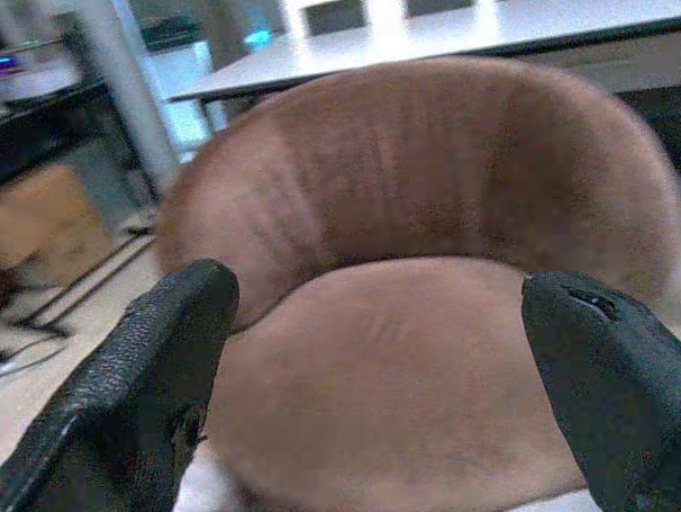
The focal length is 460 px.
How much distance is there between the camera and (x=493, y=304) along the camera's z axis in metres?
0.776

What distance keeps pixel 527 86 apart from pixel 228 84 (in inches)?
28.36

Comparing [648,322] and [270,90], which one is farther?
[270,90]

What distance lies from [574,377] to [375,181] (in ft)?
2.759

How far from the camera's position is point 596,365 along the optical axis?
2.84 inches

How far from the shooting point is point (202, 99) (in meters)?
1.174

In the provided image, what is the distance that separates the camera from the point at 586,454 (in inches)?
3.04

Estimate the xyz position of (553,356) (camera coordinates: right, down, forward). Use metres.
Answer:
(0.041, 0.019, 0.087)

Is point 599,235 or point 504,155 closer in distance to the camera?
point 599,235

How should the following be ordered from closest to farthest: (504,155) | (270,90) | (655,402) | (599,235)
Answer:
(655,402) → (599,235) → (504,155) → (270,90)

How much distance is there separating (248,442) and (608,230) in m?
0.609

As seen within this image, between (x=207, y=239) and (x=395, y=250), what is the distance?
37.5 centimetres

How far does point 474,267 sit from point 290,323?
1.216 ft

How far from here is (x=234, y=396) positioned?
0.726 metres

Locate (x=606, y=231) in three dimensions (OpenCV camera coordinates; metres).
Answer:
(0.392, -0.037, 0.669)

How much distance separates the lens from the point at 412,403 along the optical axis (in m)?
0.633

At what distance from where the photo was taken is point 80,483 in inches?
2.63

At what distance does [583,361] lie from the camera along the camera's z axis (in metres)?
0.076

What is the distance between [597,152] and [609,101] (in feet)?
0.363

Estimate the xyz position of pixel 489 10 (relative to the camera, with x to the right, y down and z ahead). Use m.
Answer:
(0.426, -0.702, 1.294)

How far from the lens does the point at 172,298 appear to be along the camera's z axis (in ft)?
0.251

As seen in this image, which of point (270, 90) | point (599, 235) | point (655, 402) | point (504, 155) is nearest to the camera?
point (655, 402)

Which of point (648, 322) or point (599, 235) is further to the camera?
point (599, 235)
